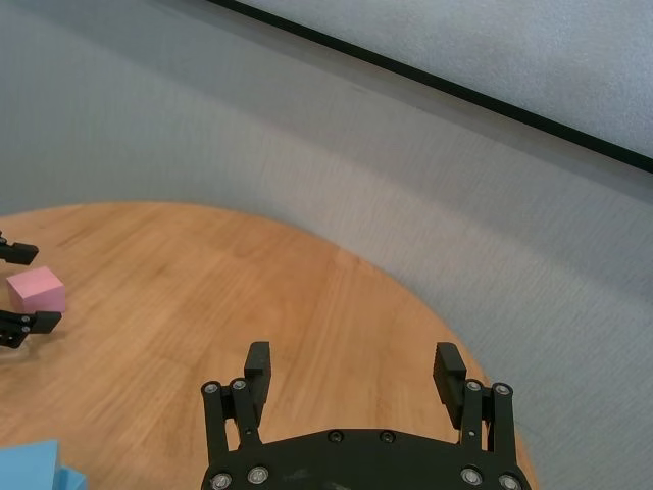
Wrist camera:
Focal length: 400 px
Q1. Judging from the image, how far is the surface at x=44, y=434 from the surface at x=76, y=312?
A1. Just about 4.5 in.

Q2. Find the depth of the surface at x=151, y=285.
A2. 16.0 in from the camera.

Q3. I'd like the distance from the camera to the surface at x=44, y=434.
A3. It's 10.4 in away.

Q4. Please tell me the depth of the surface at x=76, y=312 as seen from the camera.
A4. Maybe 13.8 in.

